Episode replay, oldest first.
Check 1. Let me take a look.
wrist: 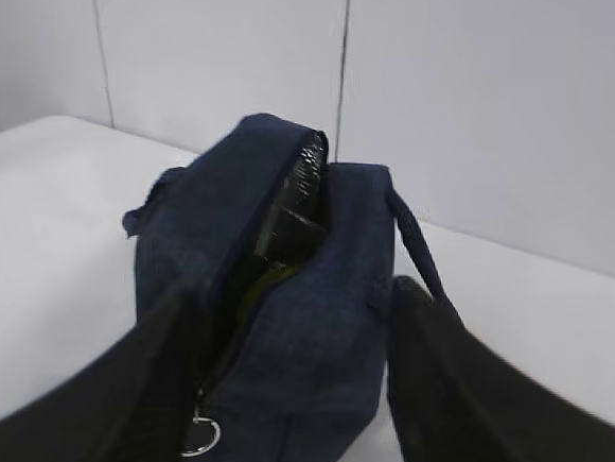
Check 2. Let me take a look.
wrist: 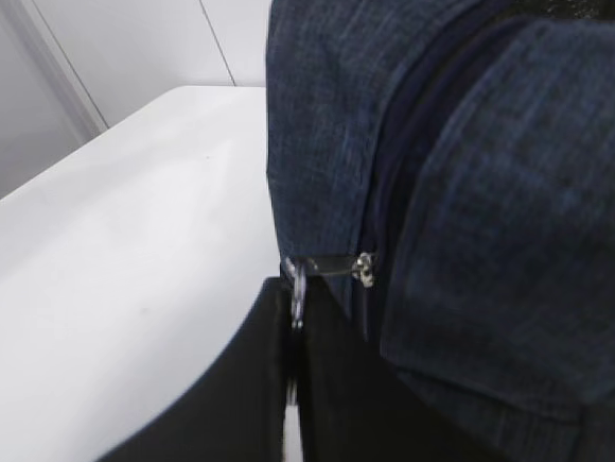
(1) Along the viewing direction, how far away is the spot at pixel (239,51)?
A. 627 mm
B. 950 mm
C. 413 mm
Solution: A.
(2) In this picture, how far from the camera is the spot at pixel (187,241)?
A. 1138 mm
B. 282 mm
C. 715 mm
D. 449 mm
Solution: D.
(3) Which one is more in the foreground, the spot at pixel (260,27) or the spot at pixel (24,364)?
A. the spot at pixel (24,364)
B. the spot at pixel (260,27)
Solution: A.
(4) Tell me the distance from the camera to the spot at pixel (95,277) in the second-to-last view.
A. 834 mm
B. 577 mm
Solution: B.
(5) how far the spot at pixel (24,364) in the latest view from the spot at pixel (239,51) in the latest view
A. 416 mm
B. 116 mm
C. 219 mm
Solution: A.
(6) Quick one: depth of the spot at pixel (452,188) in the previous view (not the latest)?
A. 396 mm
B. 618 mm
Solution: B.
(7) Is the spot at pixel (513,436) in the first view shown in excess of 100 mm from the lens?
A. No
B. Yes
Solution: A.
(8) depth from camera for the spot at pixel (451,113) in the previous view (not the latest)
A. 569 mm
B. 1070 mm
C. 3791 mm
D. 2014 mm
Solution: A.
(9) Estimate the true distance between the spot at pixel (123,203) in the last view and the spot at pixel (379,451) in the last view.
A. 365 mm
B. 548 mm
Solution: B.
